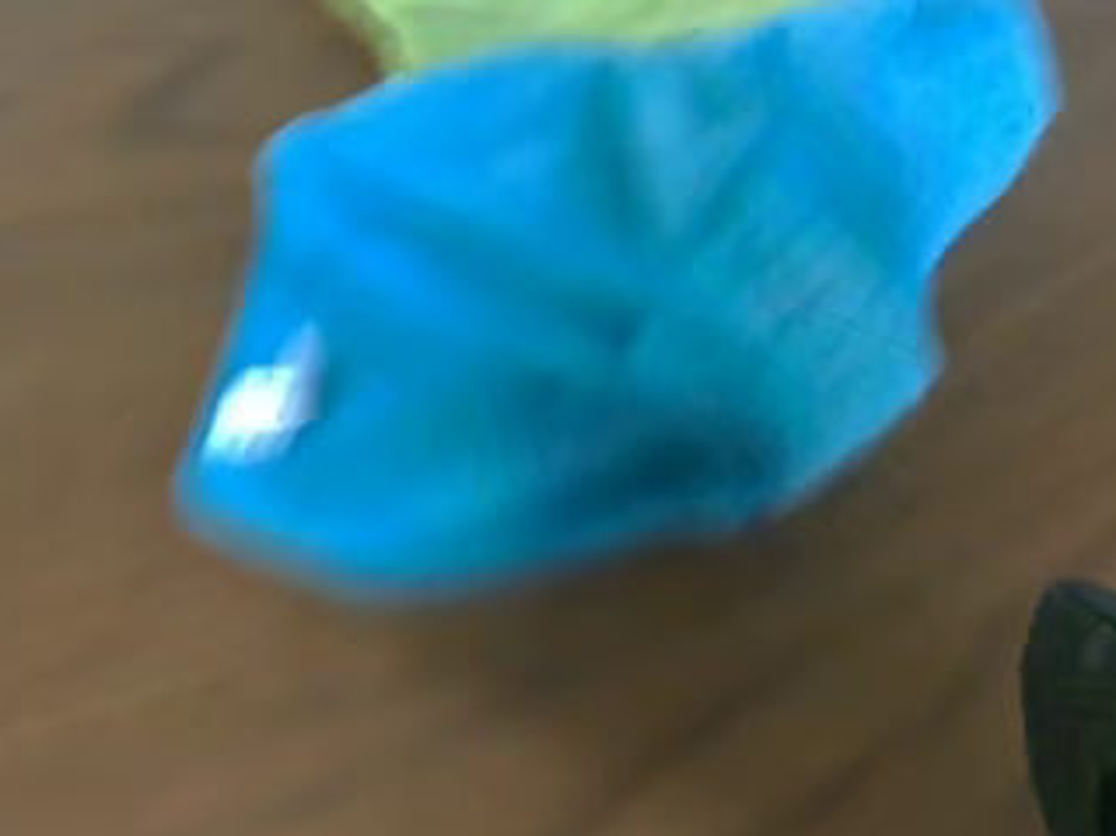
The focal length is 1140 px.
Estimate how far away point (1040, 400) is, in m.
0.281
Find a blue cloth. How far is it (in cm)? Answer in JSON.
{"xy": [596, 253], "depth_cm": 27.0}
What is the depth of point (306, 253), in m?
0.295
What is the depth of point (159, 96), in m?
0.362
